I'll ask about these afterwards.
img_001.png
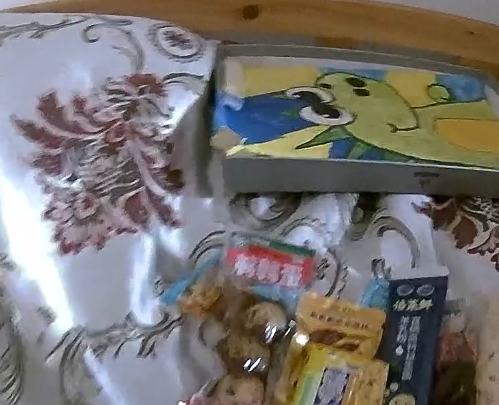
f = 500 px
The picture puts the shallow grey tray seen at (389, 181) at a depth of 40.0 cm.
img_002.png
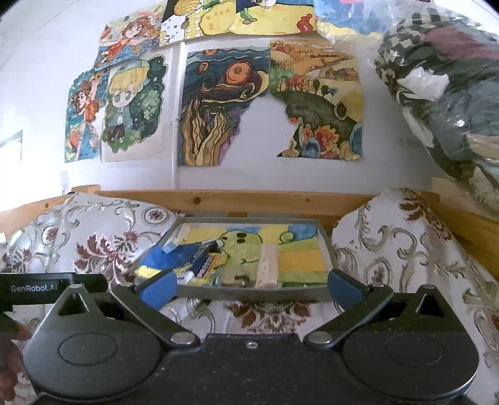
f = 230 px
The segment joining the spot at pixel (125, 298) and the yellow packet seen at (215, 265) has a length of 37.2 cm.
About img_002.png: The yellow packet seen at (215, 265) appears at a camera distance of 43.9 cm.
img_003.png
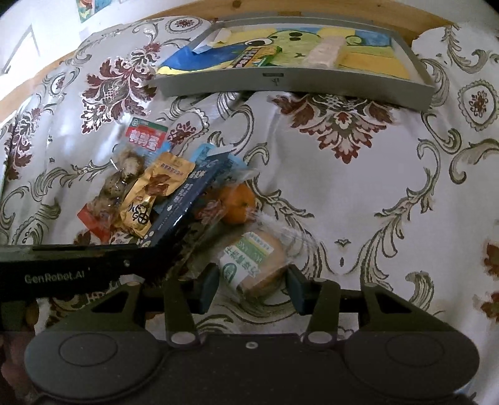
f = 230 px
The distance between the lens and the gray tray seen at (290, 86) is 22.8 cm.
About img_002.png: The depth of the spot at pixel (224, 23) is 53.3 cm.
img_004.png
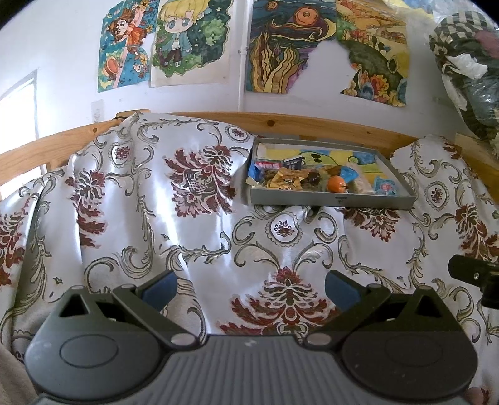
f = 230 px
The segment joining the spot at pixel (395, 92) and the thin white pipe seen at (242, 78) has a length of 49.9 cm.
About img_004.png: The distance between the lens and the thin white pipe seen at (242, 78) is 60.2 cm.
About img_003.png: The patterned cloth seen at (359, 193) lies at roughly 19.0 cm from the camera.
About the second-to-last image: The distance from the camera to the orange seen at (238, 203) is 19.9 cm.
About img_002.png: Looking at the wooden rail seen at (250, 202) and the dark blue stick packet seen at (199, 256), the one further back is the wooden rail.
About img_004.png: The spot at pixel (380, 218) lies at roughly 38.8 cm from the camera.
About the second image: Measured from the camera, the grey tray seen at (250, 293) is 35.4 cm away.
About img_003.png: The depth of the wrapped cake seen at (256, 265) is 13.4 cm.
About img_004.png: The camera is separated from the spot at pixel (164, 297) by 11.4 cm.
